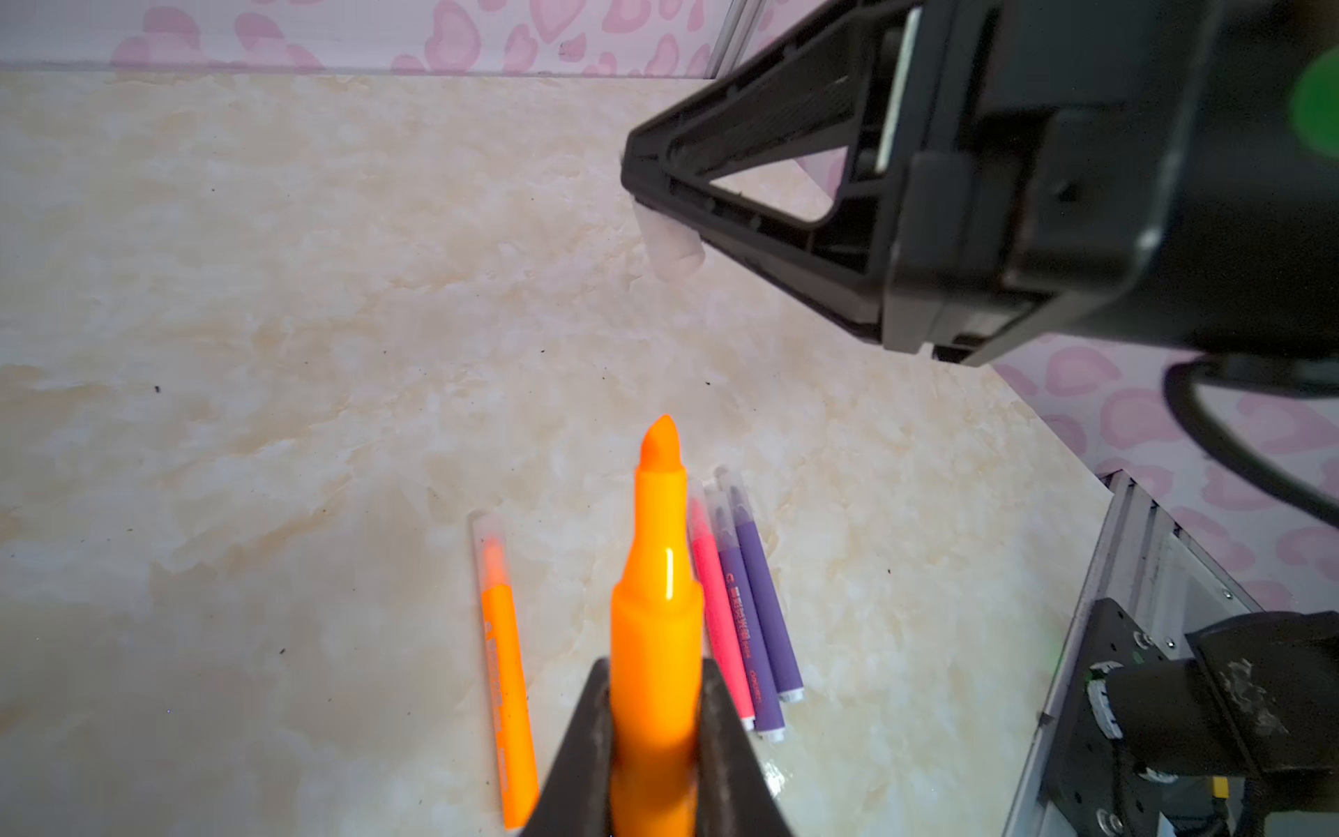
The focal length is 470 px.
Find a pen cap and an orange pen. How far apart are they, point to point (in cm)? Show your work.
Pen cap: pixel (485, 527), depth ≈ 26.1 cm
Orange pen: pixel (653, 692), depth ≈ 6.8 cm
Gap across the image ≈ 9.4 cm
Depth gap = 26.1 - 6.8 = 19.3 cm
Distance = √(gap across the image² + depth gap²) = √(9.4² + 19.3²) = 21.5 cm
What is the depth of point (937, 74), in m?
0.082
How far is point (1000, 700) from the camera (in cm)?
32.8
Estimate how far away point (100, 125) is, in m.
0.299
